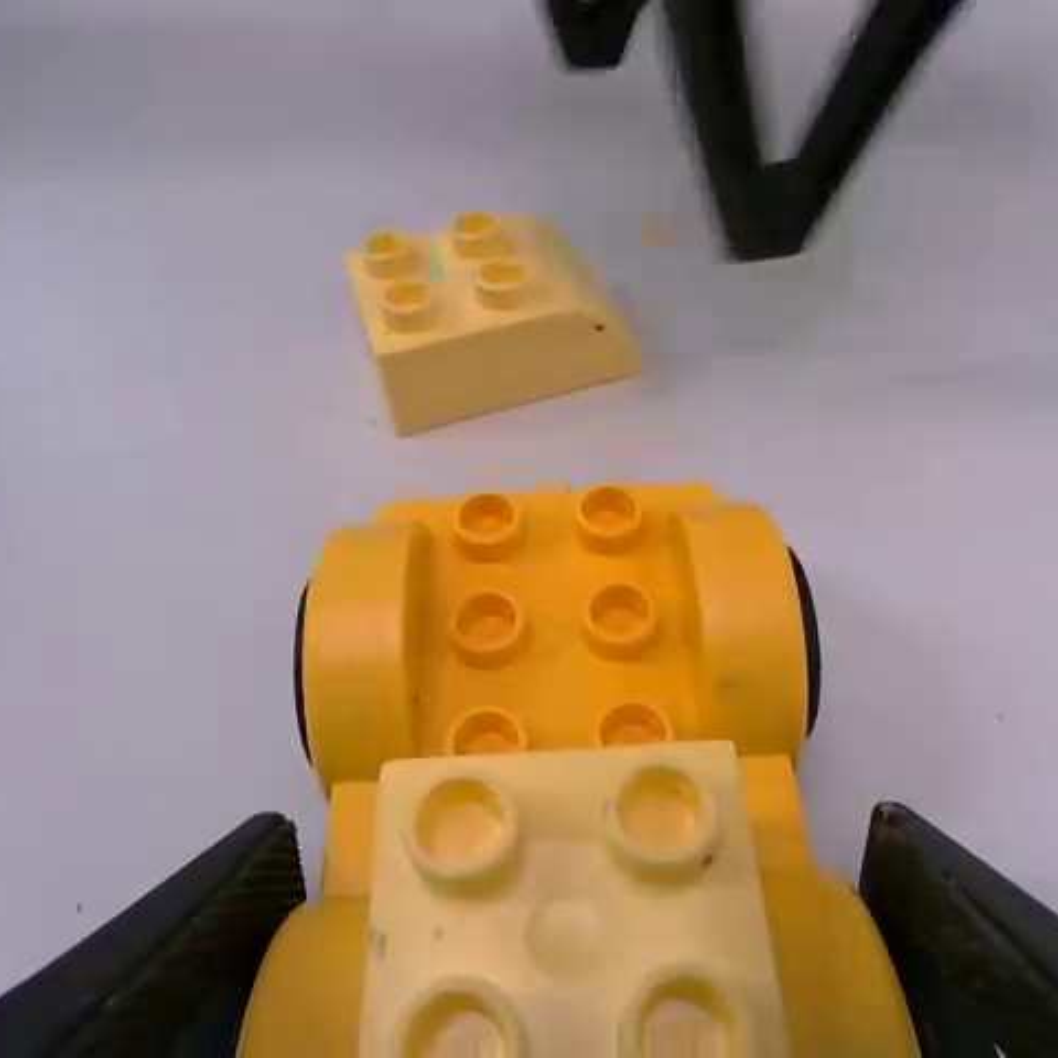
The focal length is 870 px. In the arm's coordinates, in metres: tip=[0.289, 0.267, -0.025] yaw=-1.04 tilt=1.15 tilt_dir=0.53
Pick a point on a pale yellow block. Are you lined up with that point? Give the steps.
Pale yellow block: pixel (567, 937)
Spot straight below the gripper: (579, 856)
Offset right in the image ≈ -0.001 m
Offset up in the image ≈ -0.015 m
Image right, in the arm's axes = (cos(yaw), sin(yaw)) = (cos(-1.04), sin(-1.04)) = (0.506, -0.862)
Image up, in the arm's axes = (-sin(yaw), cos(yaw)) = (0.862, 0.506)
Move = offset right * image right + offset up * image up = -0.001 * (0.506, -0.862) + (-0.015) * (0.862, 0.506) = (-0.013, -0.007) m
Goal = tip + move = (0.289, 0.267) + (-0.013, -0.007) = (0.276, 0.260) m
Length of the move = sqrt((-0.013)^2 + (-0.007)^2) = 0.015 m
Lined up (within 0.02 m)? 0.015 < 0.02, so yes
